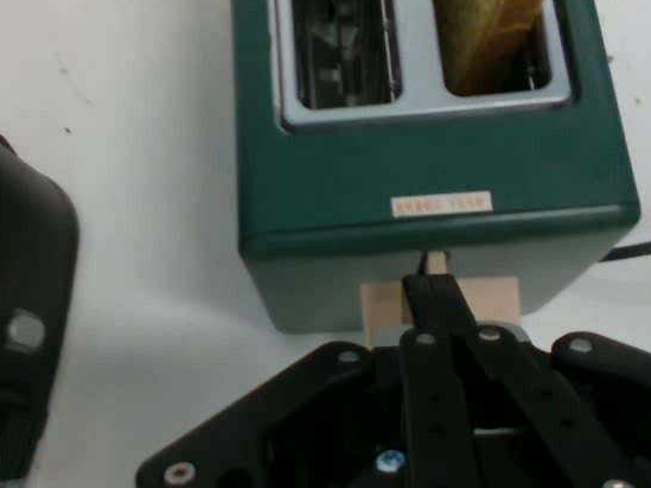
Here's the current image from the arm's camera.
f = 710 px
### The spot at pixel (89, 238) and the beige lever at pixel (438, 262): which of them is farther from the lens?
The spot at pixel (89, 238) sits farther back.

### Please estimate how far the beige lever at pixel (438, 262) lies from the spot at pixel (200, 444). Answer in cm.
Estimated: 12.9 cm.

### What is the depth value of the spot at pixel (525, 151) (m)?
Looks like 0.223 m.

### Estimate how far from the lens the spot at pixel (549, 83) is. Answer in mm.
231 mm.

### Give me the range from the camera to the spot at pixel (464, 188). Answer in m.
0.220 m, roughly.

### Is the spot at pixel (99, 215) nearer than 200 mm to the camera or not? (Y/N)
N

